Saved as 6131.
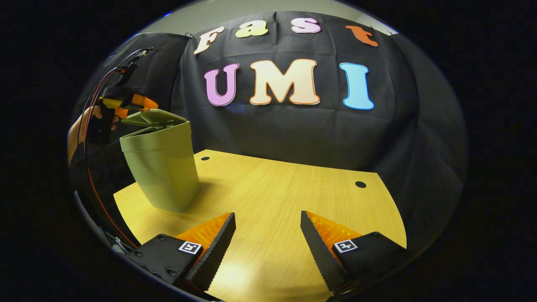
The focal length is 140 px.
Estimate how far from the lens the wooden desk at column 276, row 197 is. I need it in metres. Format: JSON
{"value_m": 0.448}
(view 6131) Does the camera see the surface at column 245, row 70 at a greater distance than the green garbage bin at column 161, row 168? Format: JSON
{"value": true}
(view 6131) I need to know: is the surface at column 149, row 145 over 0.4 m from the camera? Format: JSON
{"value": false}
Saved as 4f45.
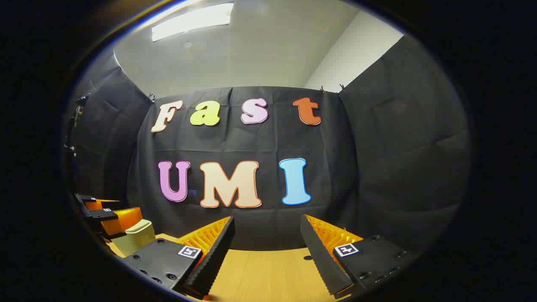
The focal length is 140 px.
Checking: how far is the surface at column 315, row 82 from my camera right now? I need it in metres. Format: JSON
{"value_m": 1.705}
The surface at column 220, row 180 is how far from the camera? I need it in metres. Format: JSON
{"value_m": 0.683}
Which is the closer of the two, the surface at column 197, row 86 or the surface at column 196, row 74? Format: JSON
{"value": "surface at column 196, row 74"}
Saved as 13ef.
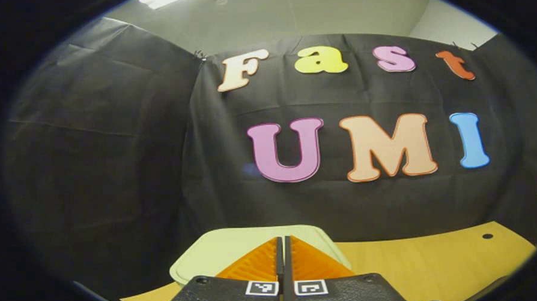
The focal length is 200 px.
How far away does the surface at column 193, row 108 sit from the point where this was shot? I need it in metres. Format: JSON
{"value_m": 0.937}
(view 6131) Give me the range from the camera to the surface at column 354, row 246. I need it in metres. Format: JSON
{"value_m": 0.062}
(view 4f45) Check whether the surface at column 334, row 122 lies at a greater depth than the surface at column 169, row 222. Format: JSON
{"value": true}
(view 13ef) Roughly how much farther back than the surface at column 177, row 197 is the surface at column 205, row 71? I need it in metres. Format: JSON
{"value_m": 0.232}
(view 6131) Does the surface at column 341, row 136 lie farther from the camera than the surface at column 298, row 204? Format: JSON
{"value": true}
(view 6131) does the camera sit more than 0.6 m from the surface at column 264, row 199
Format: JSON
{"value": false}
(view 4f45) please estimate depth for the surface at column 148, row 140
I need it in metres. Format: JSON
{"value_m": 0.748}
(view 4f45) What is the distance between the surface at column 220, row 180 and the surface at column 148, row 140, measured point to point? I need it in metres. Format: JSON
{"value_m": 0.703}
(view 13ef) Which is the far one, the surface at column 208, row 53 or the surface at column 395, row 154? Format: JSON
{"value": "surface at column 208, row 53"}
